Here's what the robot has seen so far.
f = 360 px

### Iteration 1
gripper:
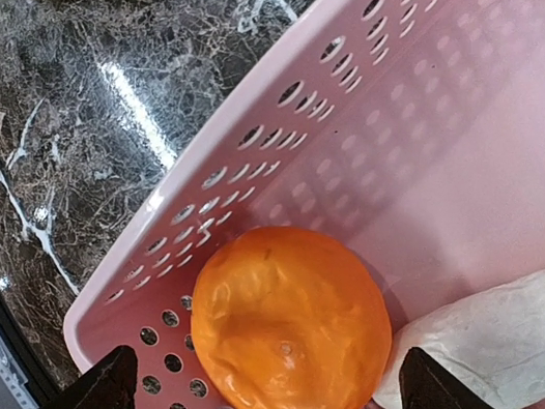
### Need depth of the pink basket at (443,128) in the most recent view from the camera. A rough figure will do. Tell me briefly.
Close to 13 centimetres.


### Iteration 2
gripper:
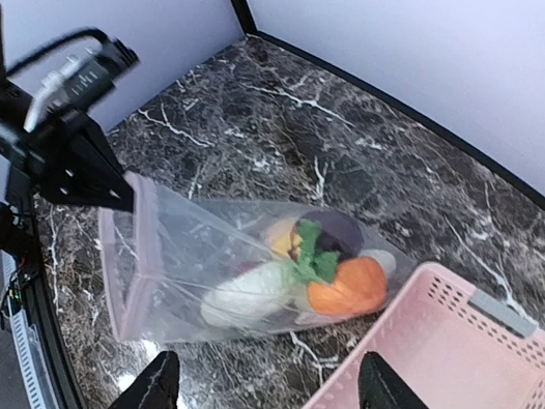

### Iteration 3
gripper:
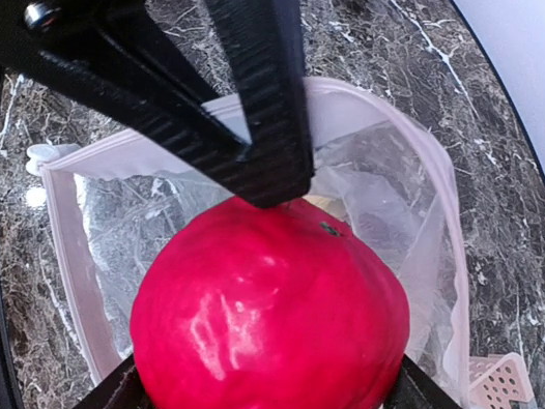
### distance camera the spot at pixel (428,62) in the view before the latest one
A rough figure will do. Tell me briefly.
48 centimetres or so.


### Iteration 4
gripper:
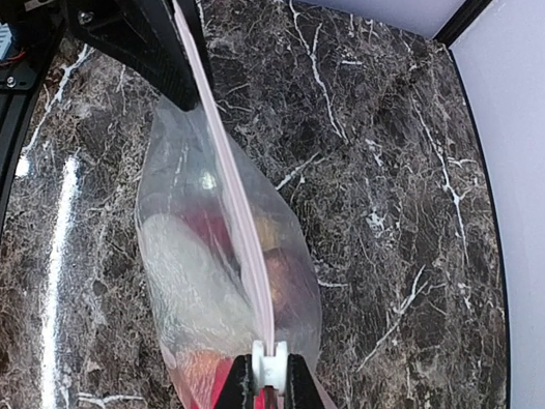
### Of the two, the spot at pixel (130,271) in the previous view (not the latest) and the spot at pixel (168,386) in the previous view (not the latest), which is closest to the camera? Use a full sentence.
I'd say the spot at pixel (168,386) in the previous view (not the latest).

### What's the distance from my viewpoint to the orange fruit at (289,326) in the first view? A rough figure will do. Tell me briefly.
11 centimetres.

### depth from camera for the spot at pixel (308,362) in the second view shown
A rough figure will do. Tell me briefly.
Roughly 40 centimetres from the viewpoint.

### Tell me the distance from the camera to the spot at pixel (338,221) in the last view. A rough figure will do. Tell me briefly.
It's roughly 44 centimetres from the lens.

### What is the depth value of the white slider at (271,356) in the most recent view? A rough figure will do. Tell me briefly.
Depth: 9 centimetres.

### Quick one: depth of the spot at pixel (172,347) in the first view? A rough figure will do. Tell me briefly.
Somewhere near 13 centimetres.

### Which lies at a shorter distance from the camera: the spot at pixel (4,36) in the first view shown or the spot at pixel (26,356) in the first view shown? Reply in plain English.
The spot at pixel (4,36) in the first view shown, it seems.

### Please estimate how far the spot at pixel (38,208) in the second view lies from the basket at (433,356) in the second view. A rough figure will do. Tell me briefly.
Just about 84 centimetres.

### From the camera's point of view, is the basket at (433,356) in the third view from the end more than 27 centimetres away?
Yes

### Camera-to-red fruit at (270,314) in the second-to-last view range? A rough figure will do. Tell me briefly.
Around 7 centimetres.

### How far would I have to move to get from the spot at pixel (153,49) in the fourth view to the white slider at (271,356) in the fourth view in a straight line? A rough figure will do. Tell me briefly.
That's roughly 10 centimetres.

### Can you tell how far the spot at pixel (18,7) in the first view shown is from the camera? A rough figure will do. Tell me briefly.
Close to 19 centimetres.

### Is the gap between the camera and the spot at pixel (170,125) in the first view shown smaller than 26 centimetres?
Yes

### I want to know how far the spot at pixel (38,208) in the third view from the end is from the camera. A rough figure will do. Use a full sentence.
The camera is 72 centimetres from the spot at pixel (38,208) in the third view from the end.

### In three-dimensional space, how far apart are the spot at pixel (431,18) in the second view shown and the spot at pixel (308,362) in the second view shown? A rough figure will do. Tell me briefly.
I'd say 49 centimetres.

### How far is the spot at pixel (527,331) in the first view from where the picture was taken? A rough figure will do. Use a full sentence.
The spot at pixel (527,331) in the first view sits about 10 centimetres away.

